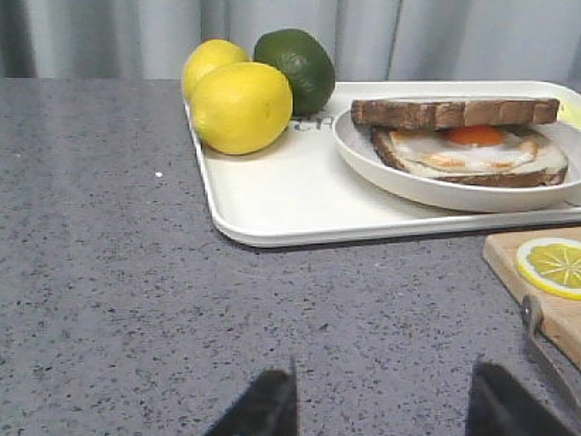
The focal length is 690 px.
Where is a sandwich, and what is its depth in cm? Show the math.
Location: (472, 142)
Edges: (371, 142), (553, 142)
Size in the image = 553 - 371 = 182 px
Actual size ≈ 14.0 cm
Depth = focal length × actual size / size in the image = 690 × 14.0 / 182 = 53.1 cm
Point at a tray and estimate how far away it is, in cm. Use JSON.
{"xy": [290, 194], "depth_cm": 46.8}
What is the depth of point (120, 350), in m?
0.324
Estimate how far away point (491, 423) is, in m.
0.102
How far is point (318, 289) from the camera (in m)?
0.380
